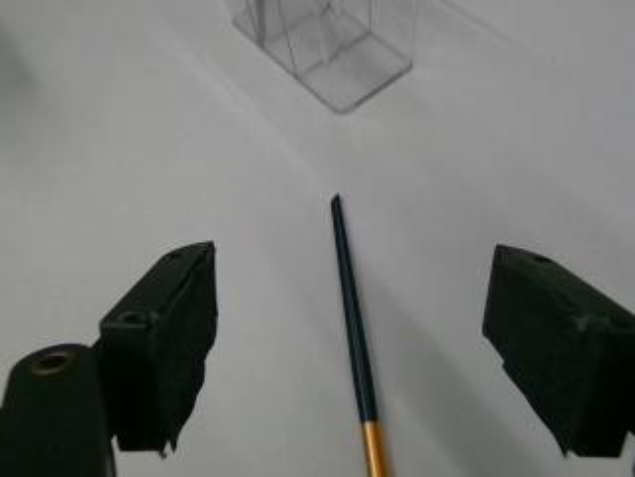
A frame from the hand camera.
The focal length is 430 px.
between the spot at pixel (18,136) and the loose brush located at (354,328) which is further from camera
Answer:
The spot at pixel (18,136).
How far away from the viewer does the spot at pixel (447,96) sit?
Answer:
~24.4 centimetres.
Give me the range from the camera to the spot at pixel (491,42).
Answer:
~25.7 centimetres.
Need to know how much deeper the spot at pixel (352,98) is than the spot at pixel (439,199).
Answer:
~3.4 centimetres.
